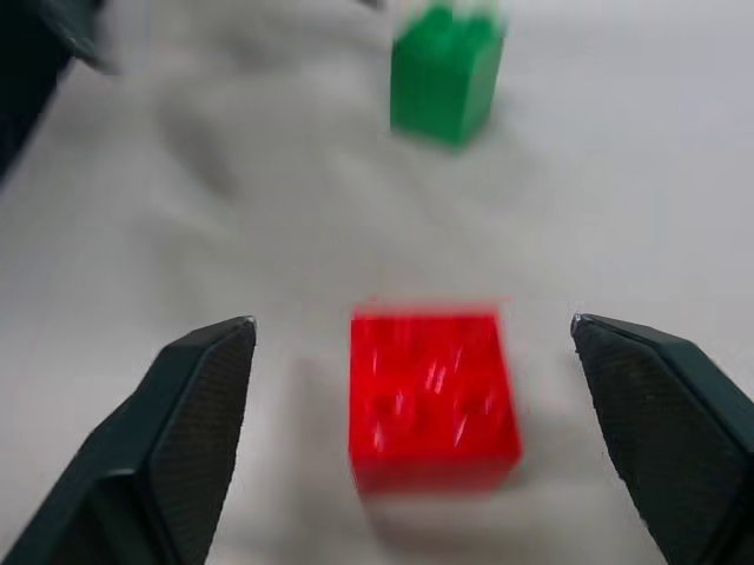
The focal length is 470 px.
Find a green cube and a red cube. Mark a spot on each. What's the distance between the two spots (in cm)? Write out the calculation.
Green cube: pixel (445, 55), depth: about 15.4 cm
Red cube: pixel (432, 429), depth: about 9.2 cm
Offset across the image: about 10.5 cm
Depth offset = 15.4 - 9.2 = 6.2 cm
Total distance = sqrt(offset across the image^2 + depth offset^2) = sqrt(10.5^2 + 6.2^2) = 12.2 cm
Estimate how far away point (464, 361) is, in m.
0.100
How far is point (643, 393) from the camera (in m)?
0.076
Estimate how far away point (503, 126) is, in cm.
18.6
